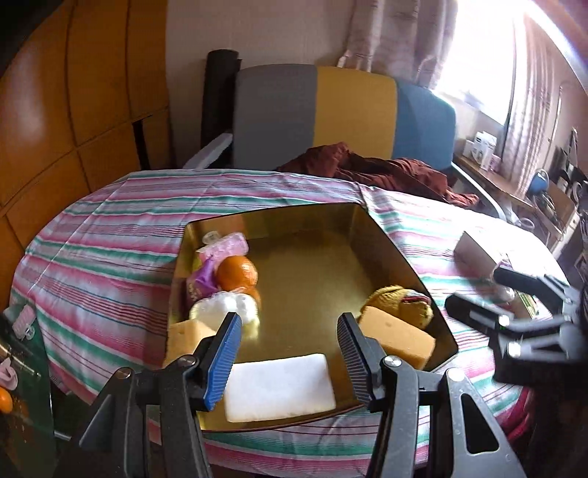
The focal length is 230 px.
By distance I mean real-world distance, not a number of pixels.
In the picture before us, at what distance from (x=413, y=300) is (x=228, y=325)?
0.636 feet

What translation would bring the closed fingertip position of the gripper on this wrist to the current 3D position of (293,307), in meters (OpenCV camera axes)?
(0.005, 0.027, 0.139)

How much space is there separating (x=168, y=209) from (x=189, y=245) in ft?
0.62

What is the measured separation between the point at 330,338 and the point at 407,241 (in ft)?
0.81

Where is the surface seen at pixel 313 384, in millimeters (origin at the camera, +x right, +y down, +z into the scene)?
(22, 112, 178)

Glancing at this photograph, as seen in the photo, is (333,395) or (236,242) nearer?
(333,395)

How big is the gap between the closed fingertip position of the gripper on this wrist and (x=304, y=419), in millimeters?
114

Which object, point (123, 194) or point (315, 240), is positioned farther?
point (123, 194)

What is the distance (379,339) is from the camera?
0.578ft

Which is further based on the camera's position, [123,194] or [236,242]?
[123,194]

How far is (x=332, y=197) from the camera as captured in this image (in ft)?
1.53

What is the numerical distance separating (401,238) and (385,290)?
0.608 feet

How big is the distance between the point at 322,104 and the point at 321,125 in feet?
0.33

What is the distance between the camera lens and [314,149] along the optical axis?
2.128ft

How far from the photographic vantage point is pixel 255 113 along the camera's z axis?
0.88m

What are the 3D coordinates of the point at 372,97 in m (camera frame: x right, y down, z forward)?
(0.377, -0.724, 0.793)

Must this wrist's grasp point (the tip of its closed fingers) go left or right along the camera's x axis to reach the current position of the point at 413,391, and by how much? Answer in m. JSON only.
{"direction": "right", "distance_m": 0.042}

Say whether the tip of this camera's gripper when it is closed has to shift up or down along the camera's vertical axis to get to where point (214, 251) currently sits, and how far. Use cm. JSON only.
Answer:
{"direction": "up", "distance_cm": 4.2}

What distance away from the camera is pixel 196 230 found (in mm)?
319

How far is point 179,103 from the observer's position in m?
1.03

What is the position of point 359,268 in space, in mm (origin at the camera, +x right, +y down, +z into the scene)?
(103, 17, 320)

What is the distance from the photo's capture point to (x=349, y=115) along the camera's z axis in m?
0.85

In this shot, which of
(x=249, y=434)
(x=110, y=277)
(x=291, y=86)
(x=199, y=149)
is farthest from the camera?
(x=199, y=149)

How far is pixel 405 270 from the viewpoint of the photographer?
10.25 inches

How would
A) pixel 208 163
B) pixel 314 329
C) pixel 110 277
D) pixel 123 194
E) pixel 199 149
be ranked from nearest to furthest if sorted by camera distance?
pixel 314 329 < pixel 110 277 < pixel 123 194 < pixel 208 163 < pixel 199 149

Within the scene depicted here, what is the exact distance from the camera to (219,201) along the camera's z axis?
0.45 meters

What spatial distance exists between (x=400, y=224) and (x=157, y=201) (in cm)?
53.4
